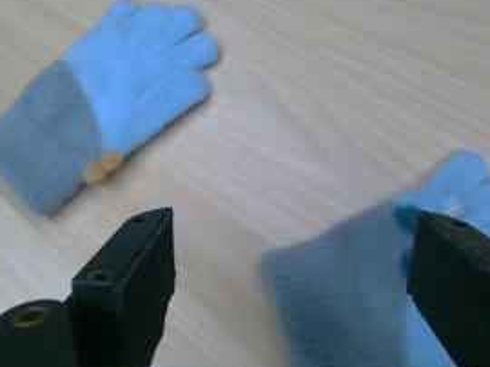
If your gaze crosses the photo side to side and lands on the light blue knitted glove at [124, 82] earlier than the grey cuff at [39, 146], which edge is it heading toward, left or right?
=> left
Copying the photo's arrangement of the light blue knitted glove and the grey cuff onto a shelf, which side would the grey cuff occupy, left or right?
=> left
